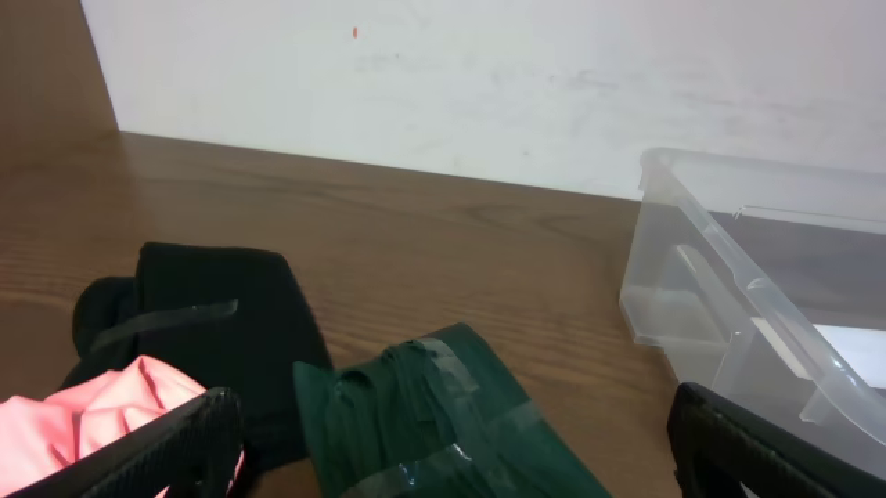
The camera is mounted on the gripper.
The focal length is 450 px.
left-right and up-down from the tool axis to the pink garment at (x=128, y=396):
5.9 inches left; 3.3 inches down
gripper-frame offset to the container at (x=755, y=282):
5.7 inches right; 1.3 inches down; 4.3 inches forward
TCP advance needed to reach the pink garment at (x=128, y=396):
3.5 inches
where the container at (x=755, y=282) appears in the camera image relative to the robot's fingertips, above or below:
above
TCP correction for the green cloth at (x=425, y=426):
0.4 inches left; 4.1 inches down
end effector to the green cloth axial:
3.5 inches
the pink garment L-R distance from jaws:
5.9 inches left
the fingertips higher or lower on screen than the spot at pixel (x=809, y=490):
higher
